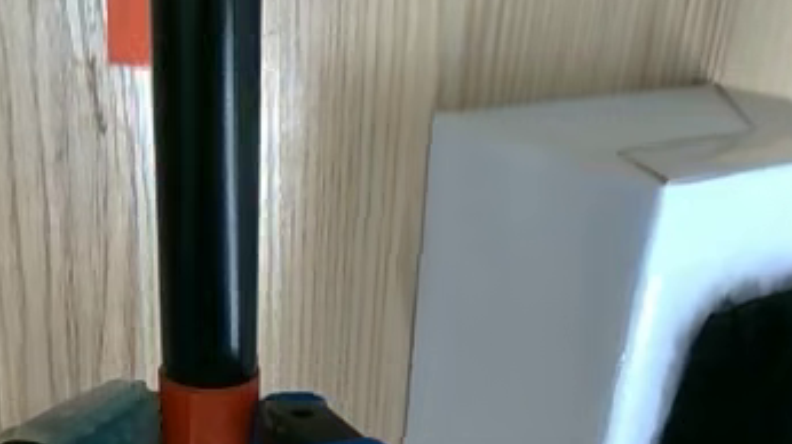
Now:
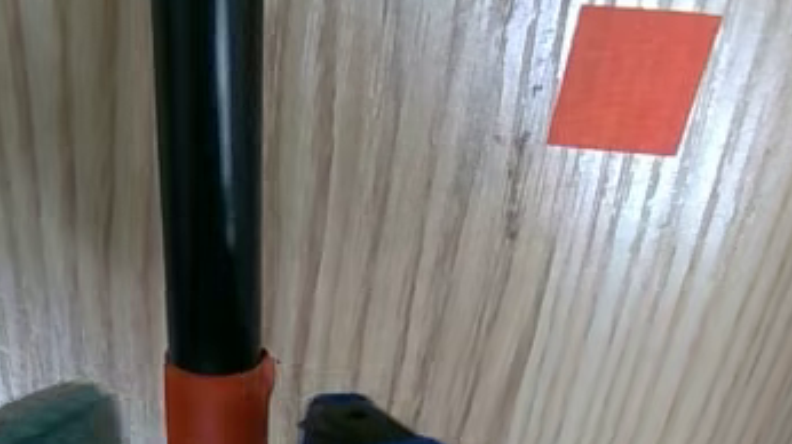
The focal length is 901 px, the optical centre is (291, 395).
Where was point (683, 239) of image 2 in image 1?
hidden
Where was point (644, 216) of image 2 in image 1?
hidden
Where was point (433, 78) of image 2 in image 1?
[23, 24]
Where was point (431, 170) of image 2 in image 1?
[36, 87]
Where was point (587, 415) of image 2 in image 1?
hidden
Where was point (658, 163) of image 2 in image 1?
hidden
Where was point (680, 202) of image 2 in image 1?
hidden
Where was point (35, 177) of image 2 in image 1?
out of view
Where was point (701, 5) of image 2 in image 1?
out of view
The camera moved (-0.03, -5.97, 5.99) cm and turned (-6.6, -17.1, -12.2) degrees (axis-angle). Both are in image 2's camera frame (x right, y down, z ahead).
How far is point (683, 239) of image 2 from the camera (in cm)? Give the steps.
Match in image 1: hidden, so can't triangulate
Estimated depth ≈ 13.8 cm
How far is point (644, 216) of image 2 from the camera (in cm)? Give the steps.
Match in image 1: hidden, so can't triangulate
Estimated depth ≈ 13.5 cm
